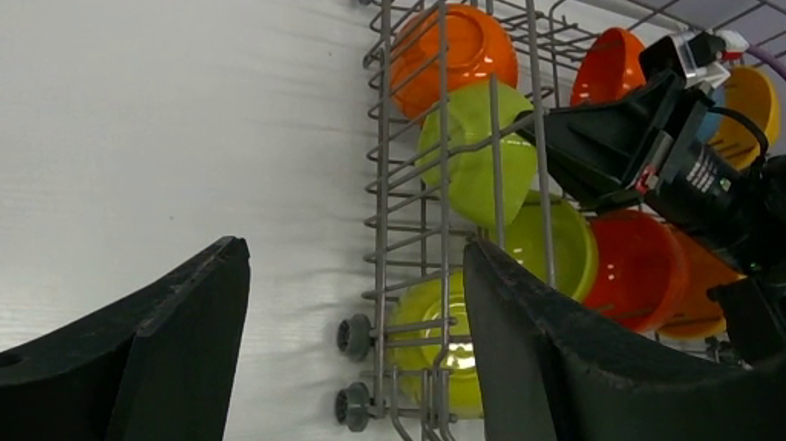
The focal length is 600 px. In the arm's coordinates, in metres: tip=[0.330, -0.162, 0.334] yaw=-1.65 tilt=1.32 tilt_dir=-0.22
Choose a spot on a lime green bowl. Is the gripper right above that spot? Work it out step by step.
Lime green bowl: at (576, 250)
Where the gripper would land: (159, 365)
Error right in the image ≈ 0.284 m
Error up in the image ≈ 0.089 m
Image right, in the arm's axes = (cos(yaw), sin(yaw)) = (cos(-1.65), sin(-1.65)) = (-0.079, -0.997)
Image up, in the arm's axes = (-sin(yaw), cos(yaw)) = (0.997, -0.079)
Move = error right * image right + error up * image up = 0.284 * (-0.079, -0.997) + 0.089 * (0.997, -0.079) = (0.066, -0.290) m
Goal = tip + move = (0.330, -0.162) + (0.066, -0.290) = (0.396, -0.452) m
Length of the move = sqrt(0.066^2 + (-0.290)^2) = 0.297 m
Lined up (within 0.02 m)? 0.297 >= 0.02, so no
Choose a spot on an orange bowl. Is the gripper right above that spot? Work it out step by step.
Orange bowl: at (480, 48)
Where the gripper would land: (159, 365)
Error right in the image ≈ 0.193 m
Error up in the image ≈ 0.239 m
Image right, in the arm's axes = (cos(yaw), sin(yaw)) = (cos(-1.65), sin(-1.65)) = (-0.079, -0.997)
Image up, in the arm's axes = (-sin(yaw), cos(yaw)) = (0.997, -0.079)
Move = error right * image right + error up * image up = 0.193 * (-0.079, -0.997) + 0.239 * (0.997, -0.079) = (0.223, -0.211) m
Goal = tip + move = (0.330, -0.162) + (0.223, -0.211) = (0.553, -0.373) m
Length of the move = sqrt(0.223^2 + (-0.211)^2) = 0.307 m
Lined up (within 0.02 m)? 0.307 >= 0.02, so no
